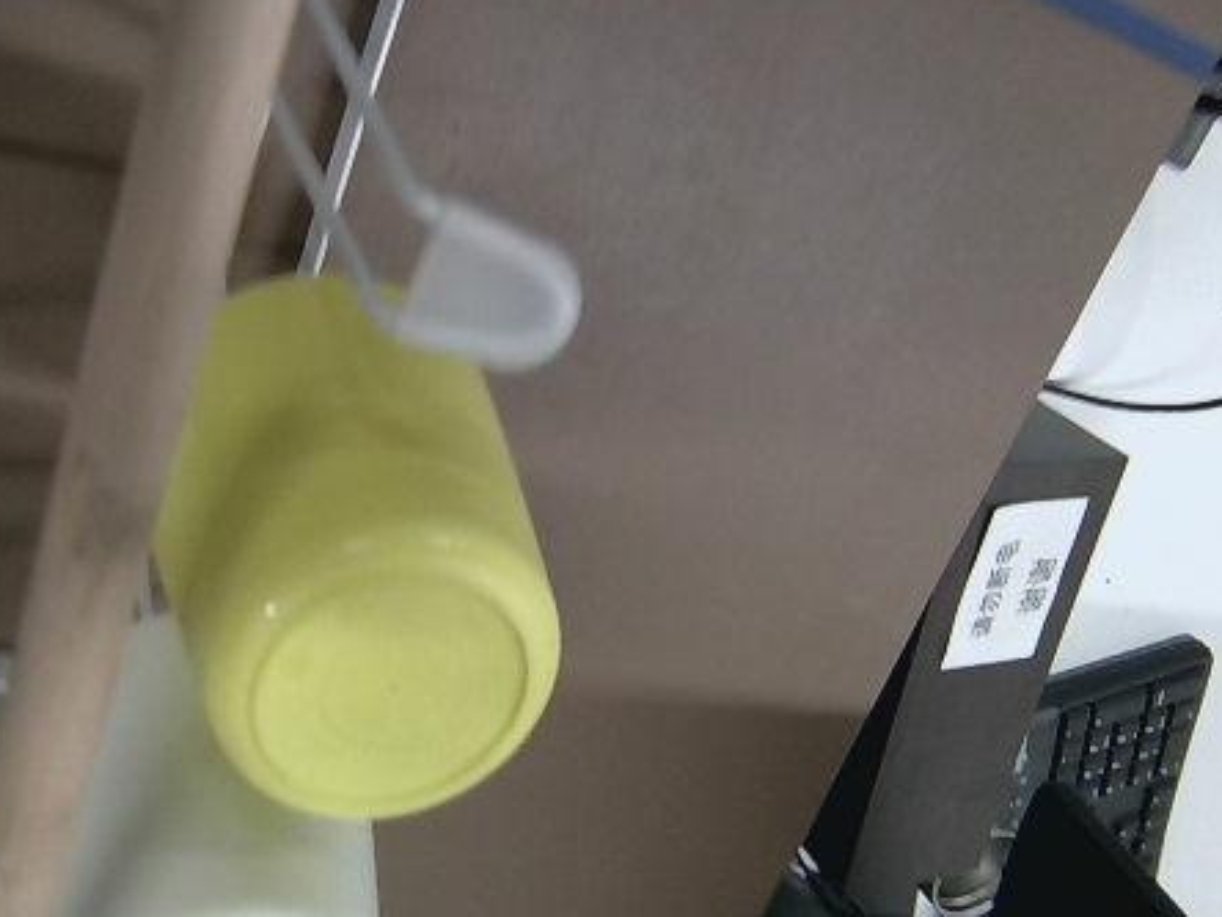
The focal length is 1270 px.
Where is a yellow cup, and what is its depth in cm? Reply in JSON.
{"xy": [359, 590], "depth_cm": 19.0}
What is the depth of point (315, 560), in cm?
19.1
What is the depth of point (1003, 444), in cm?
44.4
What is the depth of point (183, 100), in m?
0.14
